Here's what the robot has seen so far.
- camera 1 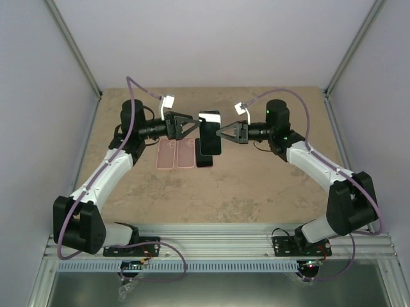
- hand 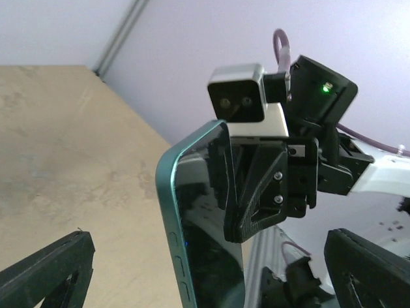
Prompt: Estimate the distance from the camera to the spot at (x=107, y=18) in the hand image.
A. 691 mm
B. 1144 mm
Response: A

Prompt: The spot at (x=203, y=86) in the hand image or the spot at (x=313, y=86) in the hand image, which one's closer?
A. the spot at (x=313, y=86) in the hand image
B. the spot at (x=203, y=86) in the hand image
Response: A

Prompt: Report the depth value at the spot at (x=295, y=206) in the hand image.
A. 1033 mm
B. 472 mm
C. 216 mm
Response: C

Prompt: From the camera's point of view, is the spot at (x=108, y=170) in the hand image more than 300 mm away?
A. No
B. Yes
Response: B

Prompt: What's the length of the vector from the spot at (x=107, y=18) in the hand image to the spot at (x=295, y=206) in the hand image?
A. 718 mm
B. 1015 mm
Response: A

